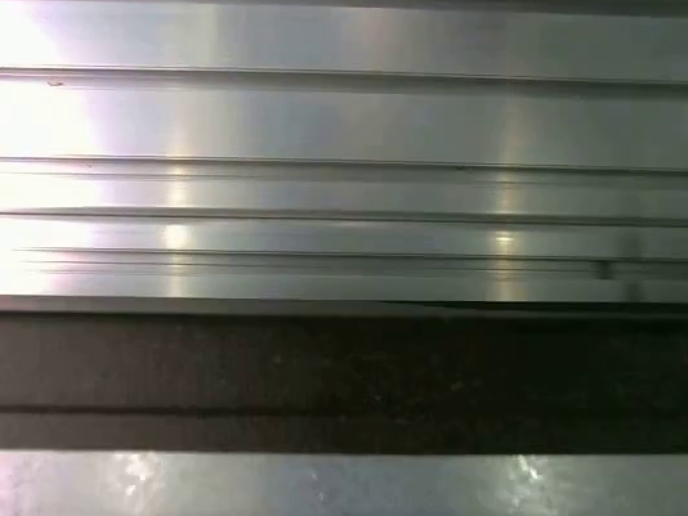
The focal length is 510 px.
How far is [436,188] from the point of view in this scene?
244 millimetres

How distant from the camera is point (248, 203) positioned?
0.240m

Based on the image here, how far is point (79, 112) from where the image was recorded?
222 millimetres

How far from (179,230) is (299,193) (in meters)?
0.060

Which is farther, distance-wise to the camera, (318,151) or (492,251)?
(492,251)

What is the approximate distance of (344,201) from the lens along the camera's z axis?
243mm

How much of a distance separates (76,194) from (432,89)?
172 millimetres

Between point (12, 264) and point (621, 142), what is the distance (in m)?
0.291

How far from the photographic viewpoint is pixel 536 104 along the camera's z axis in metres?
0.232

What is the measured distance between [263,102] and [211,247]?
0.236 feet

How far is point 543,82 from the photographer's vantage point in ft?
0.757

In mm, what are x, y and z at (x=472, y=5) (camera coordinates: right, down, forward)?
(58, -114, 230)

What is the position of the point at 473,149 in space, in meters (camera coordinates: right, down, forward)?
(0.058, -0.049, 0.232)

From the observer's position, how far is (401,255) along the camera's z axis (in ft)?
0.808

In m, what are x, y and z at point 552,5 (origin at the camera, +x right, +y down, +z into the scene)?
(0.094, -0.114, 0.232)

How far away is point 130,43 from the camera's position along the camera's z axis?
22.0 centimetres

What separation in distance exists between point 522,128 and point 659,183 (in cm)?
7.6

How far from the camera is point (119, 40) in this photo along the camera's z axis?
220 millimetres

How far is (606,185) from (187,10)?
0.691 feet
